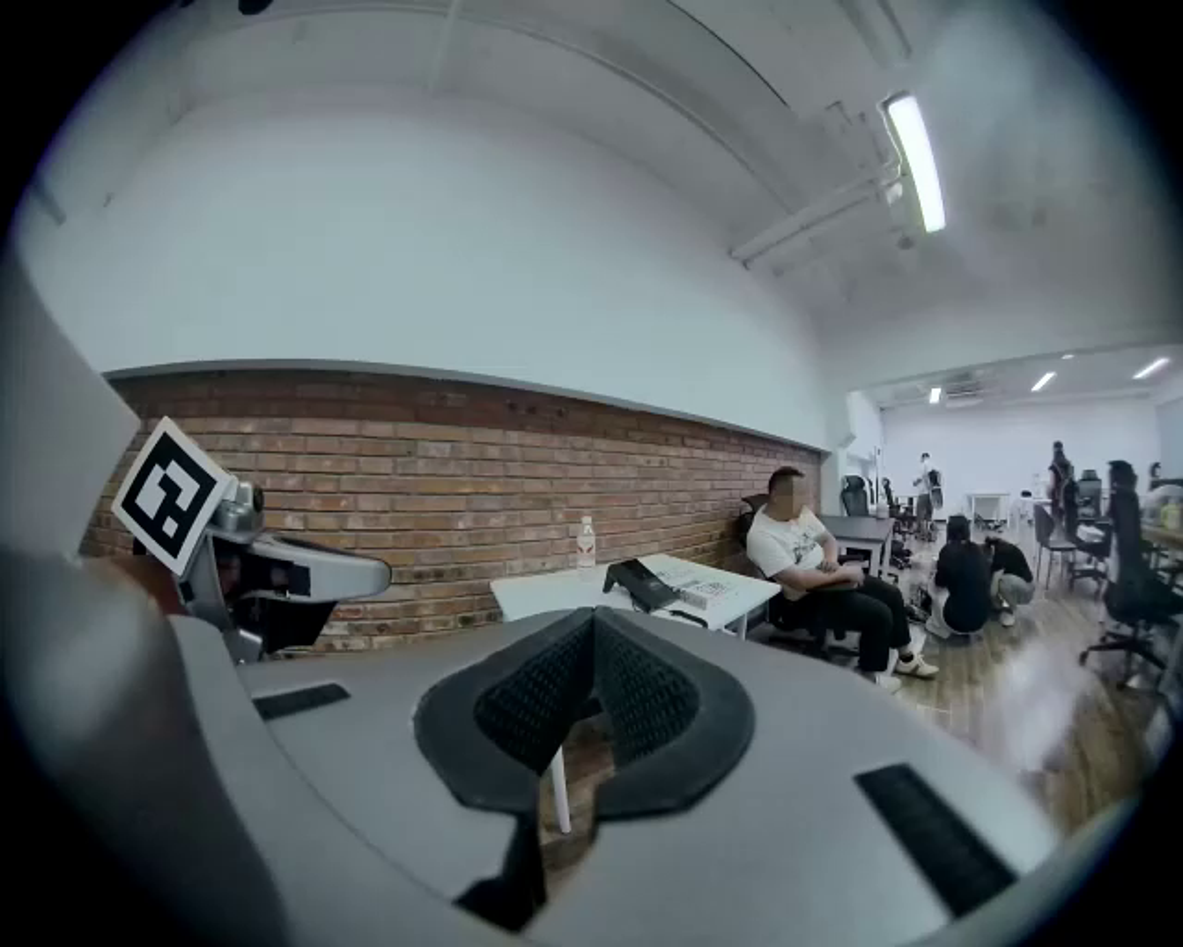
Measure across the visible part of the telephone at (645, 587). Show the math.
Physical size ≈ 20.6 cm
Edge pixels: (609, 569), (674, 602)
Size in the image = sqrt((674 - 609)^2 + (602 - 569)^2) = 73 px
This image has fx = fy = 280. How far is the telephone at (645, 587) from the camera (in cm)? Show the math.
Depth = focal length * physical size / size in the image = 280 * 20.6 / 73 = 79.0 cm
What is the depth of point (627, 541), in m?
1.234
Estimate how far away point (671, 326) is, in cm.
126.3
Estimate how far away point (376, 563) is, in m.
0.164
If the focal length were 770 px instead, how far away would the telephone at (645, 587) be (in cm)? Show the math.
Depth = focal length * physical size / size in the image = 770 * 20.6 / 73 = 217.3 cm
